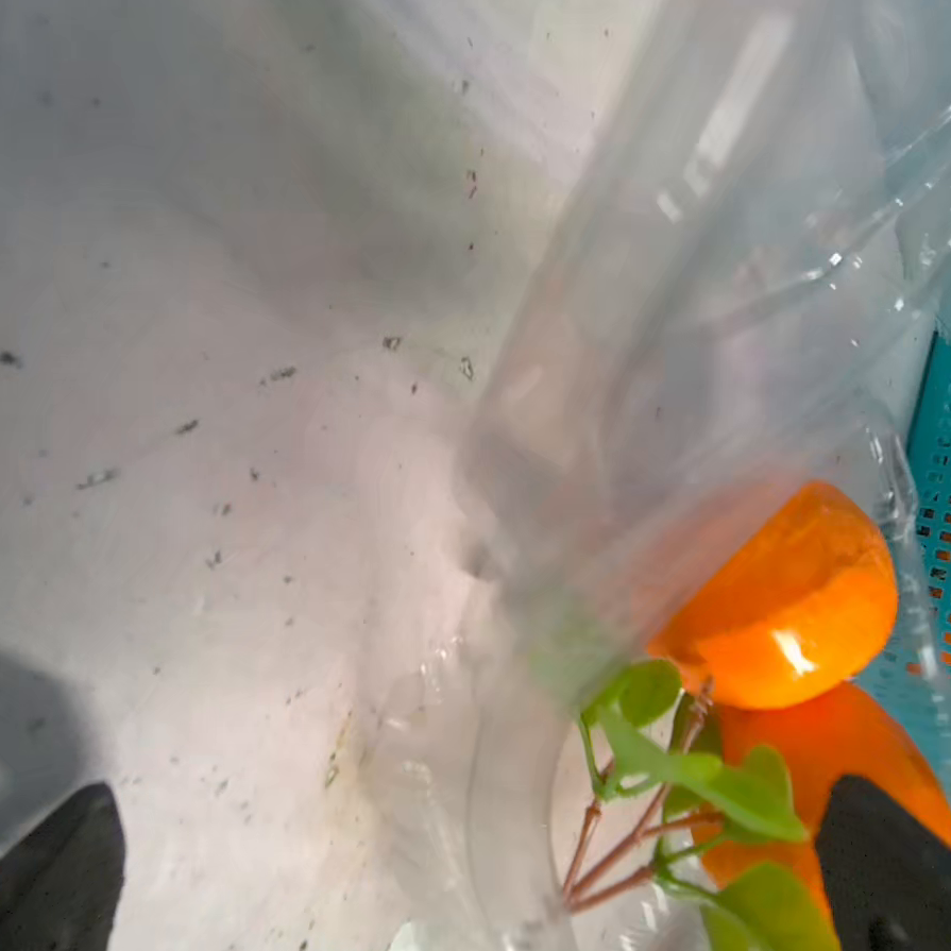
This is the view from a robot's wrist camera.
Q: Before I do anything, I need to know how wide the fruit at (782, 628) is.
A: ~0.036 metres.
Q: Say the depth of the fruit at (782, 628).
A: ~0.156 metres.
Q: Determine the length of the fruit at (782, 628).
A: ~0.055 metres.
